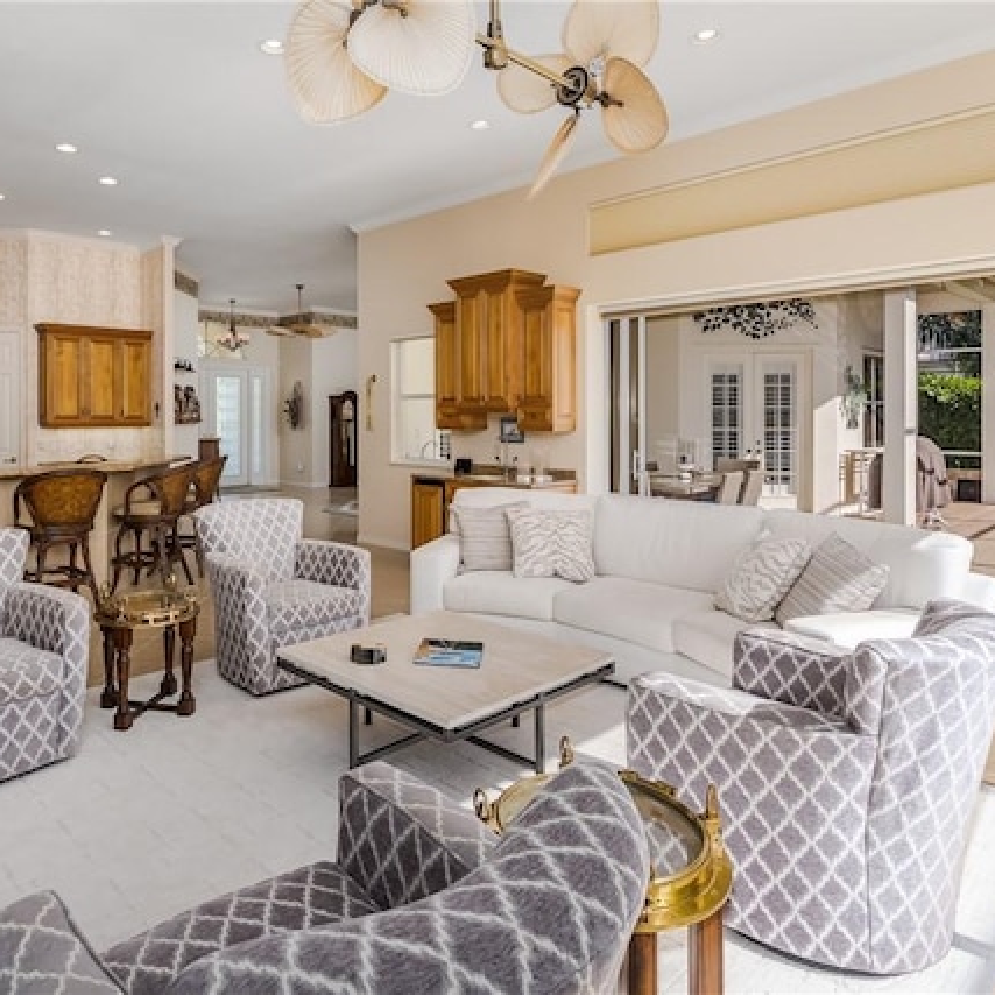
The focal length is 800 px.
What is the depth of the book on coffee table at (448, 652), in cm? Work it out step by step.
Endpoints: (415, 651), (483, 655)
Real span ≈ 25.8 cm
Span in pixels = sqrt((483 - 415)^2 + (655 - 651)^2) = 68 px
Depth = focal length * real span / span in pixels = 800 * 25.8 / 68 = 303.5 cm
